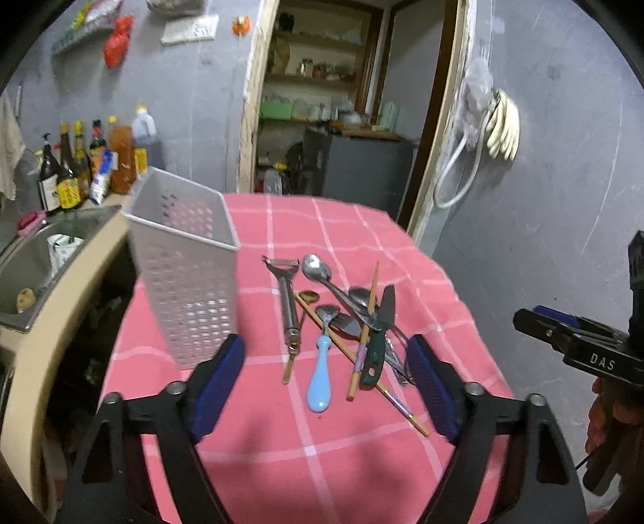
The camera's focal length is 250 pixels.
Next, the distance between the pink checked tablecloth at pixel (330, 451) and point (182, 210). (in meters) Answer in JSON.
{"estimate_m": 0.267}
what depth is the steel peeler at pixel (289, 306) at
(in meters) Answer in JSON.
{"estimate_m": 0.288}
Find the depth of the doorway at pixel (345, 120). (in meters) Answer in JSON.
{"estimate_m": 1.258}
At what distance from the camera does the white perforated holder at pixel (188, 274) appear? (in meters) Answer in JSON.
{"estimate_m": 0.149}
Find the distance between the blue-handled spoon at pixel (319, 387) and the camera. (in meters) Answer in JSON.
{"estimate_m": 0.218}
Tell me how much more distant the green-handled knife at pixel (376, 346) is than the pink checked tablecloth at pixel (330, 451). (in meters) Answer in JSON.
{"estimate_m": 0.087}
From where the camera sits, does point (315, 84) lie nearer than point (397, 65)? Answer in JSON.
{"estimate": false}
What's the distance from my viewpoint to point (182, 210)? (in meters) Answer in JSON.
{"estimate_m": 0.216}
